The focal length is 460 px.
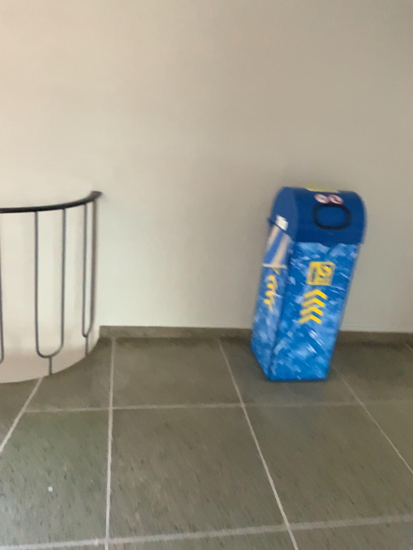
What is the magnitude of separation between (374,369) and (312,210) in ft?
3.95

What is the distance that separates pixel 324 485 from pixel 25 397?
147cm

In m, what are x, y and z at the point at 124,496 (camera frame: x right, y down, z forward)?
(-0.32, 0.89, 1.80)

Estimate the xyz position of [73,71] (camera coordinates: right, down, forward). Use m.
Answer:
(-0.67, -1.00, 2.33)

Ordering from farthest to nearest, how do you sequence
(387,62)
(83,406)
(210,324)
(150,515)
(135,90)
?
(210,324), (387,62), (135,90), (83,406), (150,515)

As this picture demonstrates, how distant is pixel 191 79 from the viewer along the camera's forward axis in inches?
95.9

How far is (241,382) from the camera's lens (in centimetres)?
260

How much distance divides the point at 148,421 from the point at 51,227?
1.20m

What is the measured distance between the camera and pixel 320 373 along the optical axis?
2652 mm

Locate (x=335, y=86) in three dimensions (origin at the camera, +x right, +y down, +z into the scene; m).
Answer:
(0.72, -1.02, 2.56)

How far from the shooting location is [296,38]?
2.47 meters

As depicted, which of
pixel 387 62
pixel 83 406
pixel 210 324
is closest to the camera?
pixel 83 406

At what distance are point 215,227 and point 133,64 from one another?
993 millimetres

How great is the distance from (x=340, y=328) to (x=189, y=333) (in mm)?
1058

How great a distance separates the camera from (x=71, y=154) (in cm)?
248

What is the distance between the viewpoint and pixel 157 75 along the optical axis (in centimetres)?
240

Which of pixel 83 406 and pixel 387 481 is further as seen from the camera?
pixel 83 406

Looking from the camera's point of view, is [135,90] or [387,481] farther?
[135,90]

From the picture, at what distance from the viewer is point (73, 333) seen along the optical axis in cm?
286

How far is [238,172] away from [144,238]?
676 mm

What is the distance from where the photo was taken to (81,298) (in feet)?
9.14

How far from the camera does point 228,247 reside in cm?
282
